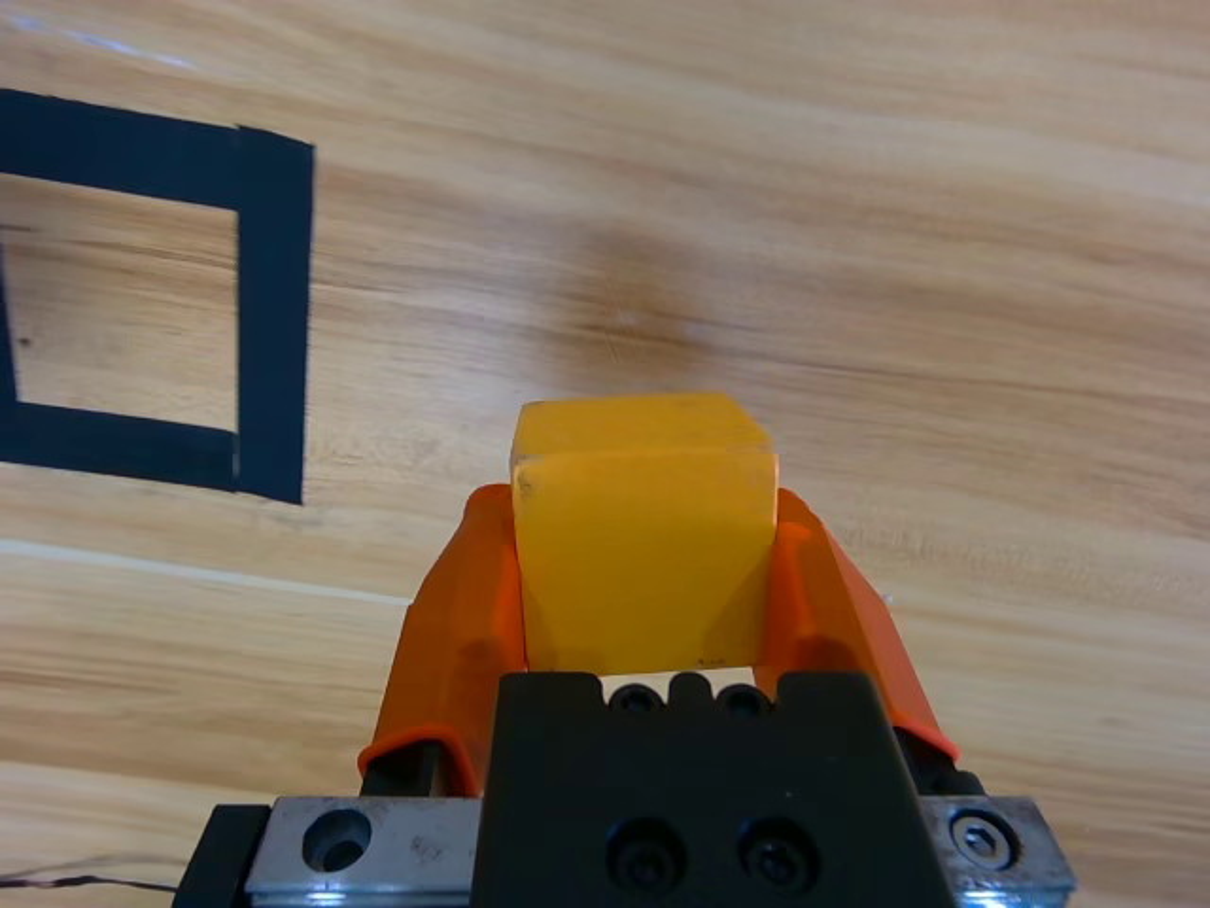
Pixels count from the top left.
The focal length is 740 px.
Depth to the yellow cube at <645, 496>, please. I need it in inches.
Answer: 4 inches
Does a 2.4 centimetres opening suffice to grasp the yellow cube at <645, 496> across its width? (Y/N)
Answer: N
